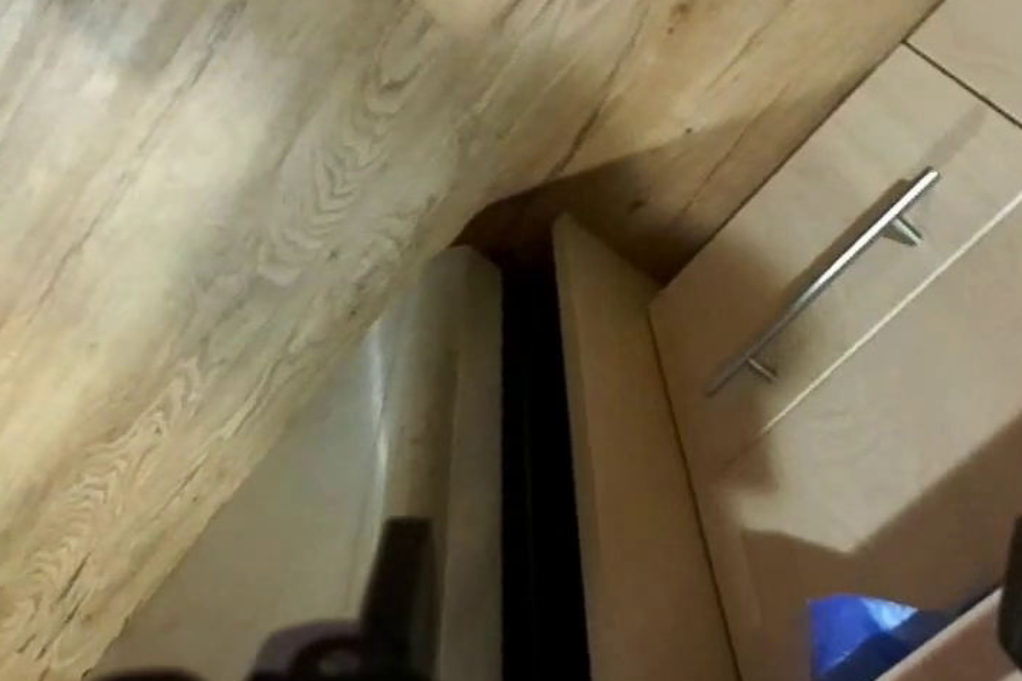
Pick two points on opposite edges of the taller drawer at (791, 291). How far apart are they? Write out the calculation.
Real size ≈ 29.0 cm
Opposite edges: (675, 408), (981, 102)
Size in pixels = √((981 - 675)² + (408 - 102)²) = 433 px
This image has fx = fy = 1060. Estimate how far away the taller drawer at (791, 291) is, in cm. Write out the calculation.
Distance = focal length · real size / size in pixels = 1060 · 29.0 / 433 = 71.0 cm
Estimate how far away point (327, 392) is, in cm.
100.3
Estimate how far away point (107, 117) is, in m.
0.94
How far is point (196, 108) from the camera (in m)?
0.94
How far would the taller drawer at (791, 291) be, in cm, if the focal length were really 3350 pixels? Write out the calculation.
Distance = focal length · real size / size in pixels = 3350 · 29.0 / 433 = 224.4 cm
